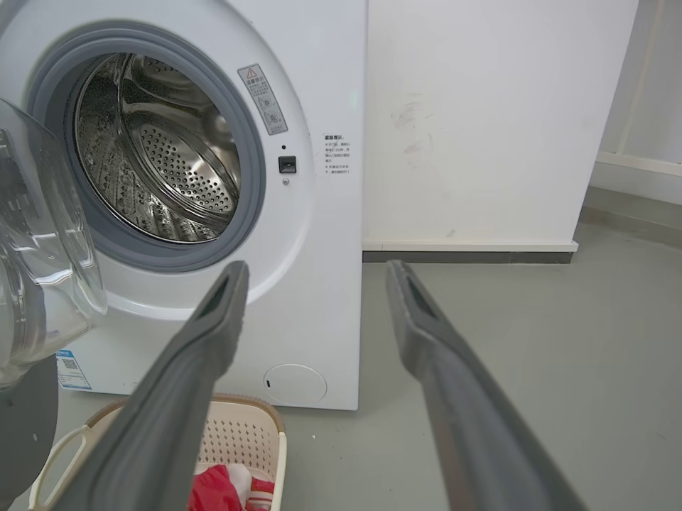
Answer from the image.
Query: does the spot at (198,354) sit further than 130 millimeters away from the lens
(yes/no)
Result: no
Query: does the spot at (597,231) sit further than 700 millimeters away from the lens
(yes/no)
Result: yes
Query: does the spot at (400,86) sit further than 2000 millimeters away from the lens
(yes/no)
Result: no
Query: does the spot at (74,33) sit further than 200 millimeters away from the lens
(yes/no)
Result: yes
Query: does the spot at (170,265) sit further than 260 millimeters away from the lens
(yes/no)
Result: yes
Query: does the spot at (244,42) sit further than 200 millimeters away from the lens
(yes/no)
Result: yes
